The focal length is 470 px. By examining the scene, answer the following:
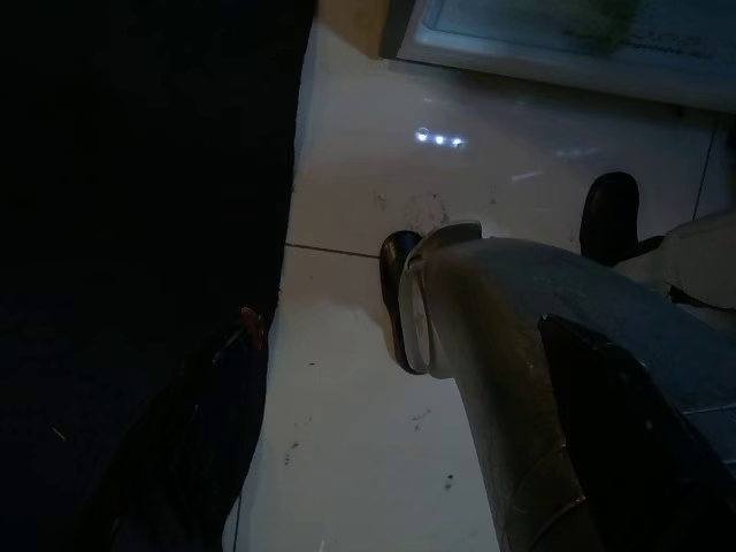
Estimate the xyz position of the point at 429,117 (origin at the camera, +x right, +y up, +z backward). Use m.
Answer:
(0.071, 0.194, -0.578)

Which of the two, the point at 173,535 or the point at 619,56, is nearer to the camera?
the point at 173,535

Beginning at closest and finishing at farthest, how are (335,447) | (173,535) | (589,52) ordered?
(173,535), (589,52), (335,447)

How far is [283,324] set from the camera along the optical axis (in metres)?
0.581

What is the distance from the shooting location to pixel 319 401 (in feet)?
1.969

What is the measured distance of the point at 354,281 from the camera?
591mm

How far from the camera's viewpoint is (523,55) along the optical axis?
1.596 ft

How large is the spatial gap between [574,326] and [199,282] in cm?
50.1

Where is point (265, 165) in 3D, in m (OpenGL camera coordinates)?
(-0.123, 0.127, -0.541)

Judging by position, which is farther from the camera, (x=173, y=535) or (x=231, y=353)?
(x=231, y=353)

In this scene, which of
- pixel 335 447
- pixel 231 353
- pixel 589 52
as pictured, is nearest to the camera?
pixel 231 353

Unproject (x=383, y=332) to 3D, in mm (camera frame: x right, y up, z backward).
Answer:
(15, -74, -603)

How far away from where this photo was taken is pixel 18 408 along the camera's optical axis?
0.501 meters

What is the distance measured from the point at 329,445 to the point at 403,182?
0.351m

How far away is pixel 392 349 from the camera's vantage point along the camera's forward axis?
607mm

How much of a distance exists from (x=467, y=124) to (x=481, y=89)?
46mm

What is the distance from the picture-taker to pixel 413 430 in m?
0.624

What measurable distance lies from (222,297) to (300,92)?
0.846 ft

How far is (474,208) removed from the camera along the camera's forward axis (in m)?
0.597

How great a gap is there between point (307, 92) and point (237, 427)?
52.6 centimetres

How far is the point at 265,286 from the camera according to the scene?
0.559m

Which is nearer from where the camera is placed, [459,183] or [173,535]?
[173,535]

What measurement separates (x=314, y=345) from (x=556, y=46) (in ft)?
1.412
